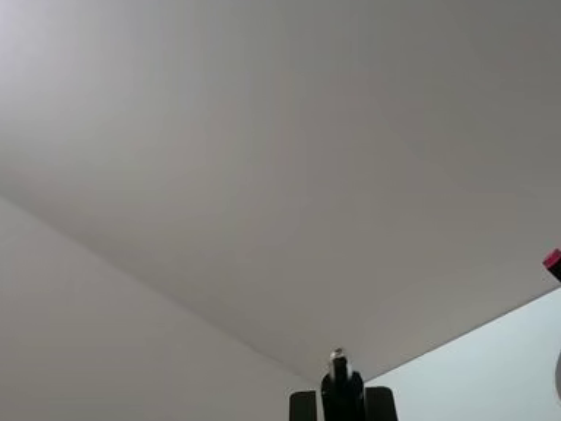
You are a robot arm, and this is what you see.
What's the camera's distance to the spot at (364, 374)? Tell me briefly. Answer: The depth is 998 mm.
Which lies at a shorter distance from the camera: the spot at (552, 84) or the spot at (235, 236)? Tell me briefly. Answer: I'd say the spot at (552, 84).
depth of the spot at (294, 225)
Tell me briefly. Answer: About 754 mm.
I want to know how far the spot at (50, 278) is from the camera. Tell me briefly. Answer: About 928 mm.
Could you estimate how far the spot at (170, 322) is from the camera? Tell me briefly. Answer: Maybe 977 mm.
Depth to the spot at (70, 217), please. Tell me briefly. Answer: Its depth is about 981 mm.
